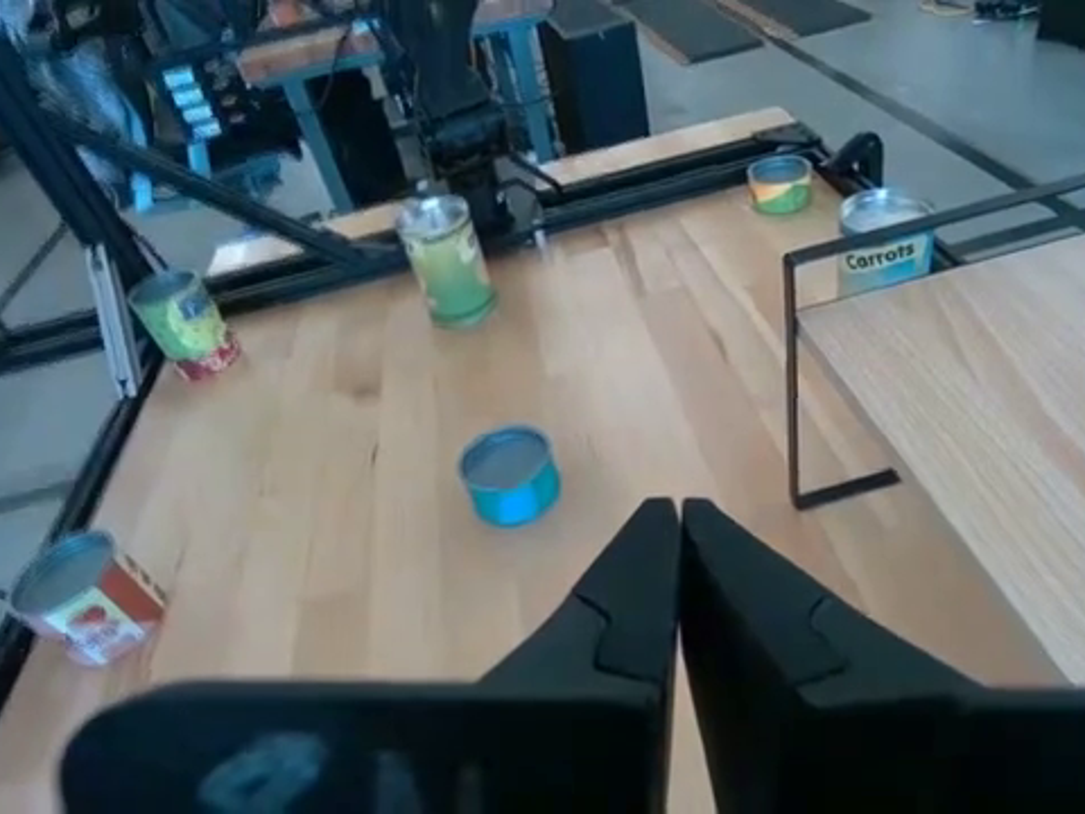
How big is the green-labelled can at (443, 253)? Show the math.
Physical size ≈ 11.9 cm
Endpoints: (425, 197), (467, 324)
Apparent size = √((467 − 425)² + (324 − 197)²) = 134 px
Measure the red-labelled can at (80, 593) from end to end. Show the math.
Physical size ≈ 8.3 cm
Endpoints: (42, 555), (135, 647)
Apparent size = √((135 − 42)² + (647 − 555)²) = 131 px
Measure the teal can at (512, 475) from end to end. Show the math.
Physical size ≈ 5.9 cm
Endpoints: (471, 495), (553, 457)
Apparent size = √((553 − 471)² + (495 − 457)²) = 90 px
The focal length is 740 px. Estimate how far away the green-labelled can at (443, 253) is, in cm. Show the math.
Distance from the camera = focal length × physical size / apparent size = 740 × 11.9 / 134 = 65.7 cm
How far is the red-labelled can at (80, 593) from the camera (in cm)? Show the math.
Distance from the camera = focal length × physical size / apparent size = 740 × 8.3 / 131 = 46.9 cm
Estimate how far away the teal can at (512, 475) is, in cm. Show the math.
Distance from the camera = focal length × physical size / apparent size = 740 × 5.9 / 90 = 48.5 cm
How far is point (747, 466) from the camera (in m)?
0.493
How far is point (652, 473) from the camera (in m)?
0.505
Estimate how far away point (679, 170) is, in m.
0.830
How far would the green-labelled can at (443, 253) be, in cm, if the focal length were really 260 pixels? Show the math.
Distance from the camera = focal length × physical size / apparent size = 260 × 11.9 / 134 = 23.1 cm
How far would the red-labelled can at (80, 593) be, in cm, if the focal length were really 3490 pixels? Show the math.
Distance from the camera = focal length × physical size / apparent size = 3490 × 8.3 / 131 = 221.1 cm
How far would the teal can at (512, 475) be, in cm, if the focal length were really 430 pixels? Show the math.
Distance from the camera = focal length × physical size / apparent size = 430 × 5.9 / 90 = 28.2 cm
